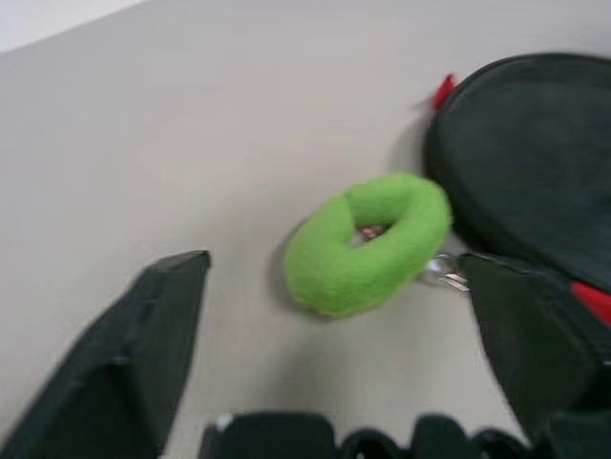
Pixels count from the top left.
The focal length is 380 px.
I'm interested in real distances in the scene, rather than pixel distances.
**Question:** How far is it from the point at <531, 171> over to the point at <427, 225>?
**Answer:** 7.7 centimeters.

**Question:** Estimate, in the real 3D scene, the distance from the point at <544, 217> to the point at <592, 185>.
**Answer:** 3.4 centimeters.

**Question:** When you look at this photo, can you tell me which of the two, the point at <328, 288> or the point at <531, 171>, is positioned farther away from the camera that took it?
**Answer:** The point at <531, 171>.

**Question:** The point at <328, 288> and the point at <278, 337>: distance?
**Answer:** 2.9 centimeters.

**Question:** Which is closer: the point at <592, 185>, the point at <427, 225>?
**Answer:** The point at <427, 225>.

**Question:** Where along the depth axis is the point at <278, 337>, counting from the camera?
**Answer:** 15.2 centimeters.

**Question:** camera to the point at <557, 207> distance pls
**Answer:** 17.9 centimeters.

